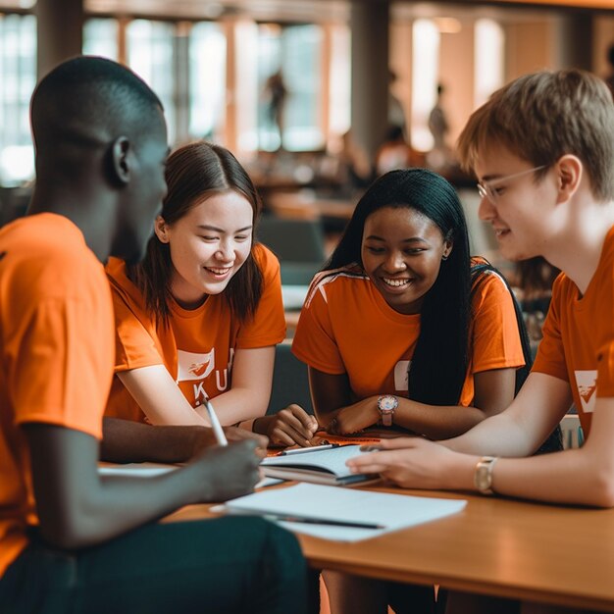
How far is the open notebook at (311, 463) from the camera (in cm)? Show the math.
Opposite edges: (261, 464), (375, 478)
Actual span across the view ≈ 14.3 cm
Apparent span = √((375 - 261)² + (478 - 464)²) = 115 px
Focal length ≈ 1590 px
Depth = focal length · actual span / apparent span = 1590 · 14.3 / 115 = 197.7 cm
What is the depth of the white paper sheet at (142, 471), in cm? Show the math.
Opposite edges: (98, 469), (175, 469)
Actual span across the view ≈ 9.9 cm
Apparent span = 175 - 98 = 77 px
Depth = focal length · actual span / apparent span = 1590 · 9.9 / 77 = 204.4 cm
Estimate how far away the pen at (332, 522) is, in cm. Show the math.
Opposite edges: (268, 516), (383, 527)
Actual span across the view ≈ 12.9 cm
Apparent span = √((383 - 268)² + (527 - 516)²) = 116 px
Depth = focal length · actual span / apparent span = 1590 · 12.9 / 116 = 176.8 cm
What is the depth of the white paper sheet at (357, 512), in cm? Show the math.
Opposite edges: (213, 509), (465, 503)
Actual span across the view ≈ 29.0 cm
Apparent span = √((465 - 213)² + (509 - 503)²) = 252 px
Depth = focal length · actual span / apparent span = 1590 · 29.0 / 252 = 183.0 cm
